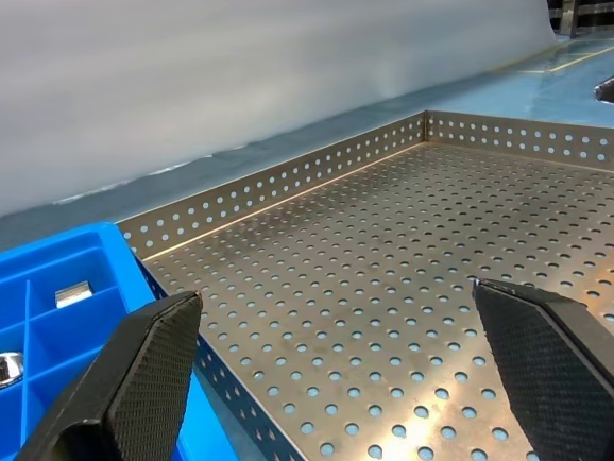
Between point column 163, row 432 and point column 312, row 375, the more distant from the lens is point column 312, row 375.
Point column 246, row 90 sits 60.6 cm from the camera.
Checking point column 342, row 185 against point column 153, row 299, the one with less depth is point column 153, row 299.
From the lens, point column 133, row 113 is about 54.0 cm away.
